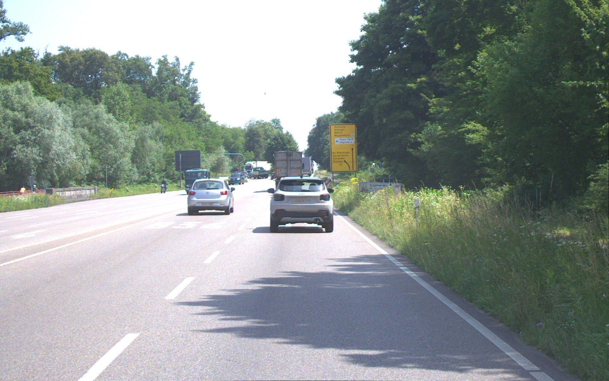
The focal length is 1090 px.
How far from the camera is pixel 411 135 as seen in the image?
77.0 meters

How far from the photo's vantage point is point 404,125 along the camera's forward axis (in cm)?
7730

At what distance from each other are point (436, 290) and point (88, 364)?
7.01m

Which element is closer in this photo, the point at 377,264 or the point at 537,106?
the point at 377,264

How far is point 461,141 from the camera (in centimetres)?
6338

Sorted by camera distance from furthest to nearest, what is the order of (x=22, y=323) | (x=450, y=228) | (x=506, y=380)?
(x=450, y=228) → (x=22, y=323) → (x=506, y=380)

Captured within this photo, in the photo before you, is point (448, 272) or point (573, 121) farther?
point (573, 121)

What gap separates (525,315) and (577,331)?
3.41ft

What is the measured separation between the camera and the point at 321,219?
95.1ft

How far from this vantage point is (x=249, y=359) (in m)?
9.32

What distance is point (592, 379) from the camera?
798cm

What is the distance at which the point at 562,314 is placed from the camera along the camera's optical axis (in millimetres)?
9857

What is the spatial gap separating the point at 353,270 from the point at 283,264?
176cm

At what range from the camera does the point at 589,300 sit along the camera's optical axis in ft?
30.1

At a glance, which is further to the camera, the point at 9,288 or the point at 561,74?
the point at 561,74

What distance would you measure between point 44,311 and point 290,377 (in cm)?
515

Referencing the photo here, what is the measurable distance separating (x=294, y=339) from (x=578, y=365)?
9.93 feet

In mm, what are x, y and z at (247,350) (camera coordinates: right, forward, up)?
(-495, 9760, -1459)

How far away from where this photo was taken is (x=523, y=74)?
126ft

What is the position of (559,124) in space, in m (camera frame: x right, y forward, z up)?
(9.35, 39.43, 2.23)

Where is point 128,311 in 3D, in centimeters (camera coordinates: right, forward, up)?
(-201, 1260, -144)

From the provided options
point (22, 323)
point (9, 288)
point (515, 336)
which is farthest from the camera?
point (9, 288)

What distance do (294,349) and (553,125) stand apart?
110ft
